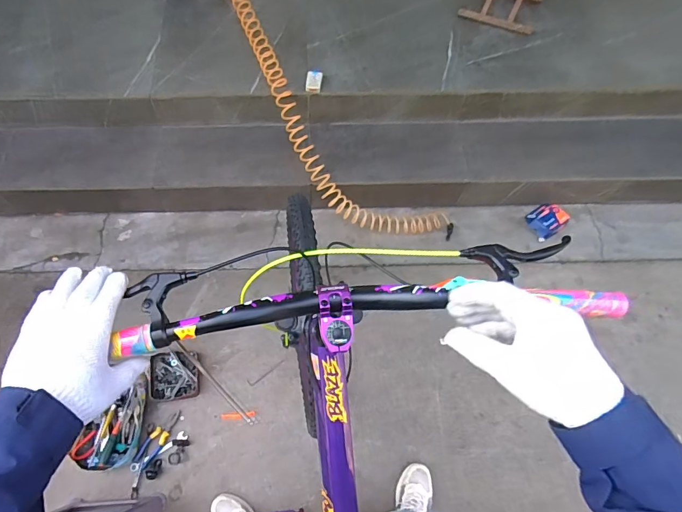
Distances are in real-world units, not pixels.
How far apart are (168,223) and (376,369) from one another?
37.61 inches

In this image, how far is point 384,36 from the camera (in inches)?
67.05

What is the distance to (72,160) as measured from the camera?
148.3 cm

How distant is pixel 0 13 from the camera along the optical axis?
5.121 ft

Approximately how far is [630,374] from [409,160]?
3.480ft

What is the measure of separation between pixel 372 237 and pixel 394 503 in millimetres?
900

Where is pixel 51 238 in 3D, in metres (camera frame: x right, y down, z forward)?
(-1.106, -0.066, 1.499)

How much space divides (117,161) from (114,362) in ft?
4.35

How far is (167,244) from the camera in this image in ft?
5.09

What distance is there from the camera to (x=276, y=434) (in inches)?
50.61

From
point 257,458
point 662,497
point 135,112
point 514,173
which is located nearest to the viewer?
point 662,497

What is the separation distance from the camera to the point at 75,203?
59.76 inches

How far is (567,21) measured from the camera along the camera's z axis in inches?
70.89

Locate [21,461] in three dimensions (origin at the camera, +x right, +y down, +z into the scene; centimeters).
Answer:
(-26.5, 17.0, 31.5)

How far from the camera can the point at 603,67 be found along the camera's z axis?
175.4 centimetres

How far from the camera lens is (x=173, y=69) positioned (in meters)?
1.55

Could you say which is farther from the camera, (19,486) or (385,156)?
(385,156)

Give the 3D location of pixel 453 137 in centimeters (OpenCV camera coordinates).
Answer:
(41.5, -44.4, 168.1)

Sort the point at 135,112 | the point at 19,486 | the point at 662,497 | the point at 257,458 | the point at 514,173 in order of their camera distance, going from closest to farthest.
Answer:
the point at 19,486
the point at 662,497
the point at 257,458
the point at 135,112
the point at 514,173

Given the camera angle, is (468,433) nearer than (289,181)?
Yes

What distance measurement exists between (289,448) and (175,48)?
149.1 centimetres

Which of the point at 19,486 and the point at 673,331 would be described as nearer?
the point at 19,486

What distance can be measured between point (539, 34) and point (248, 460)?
1902mm
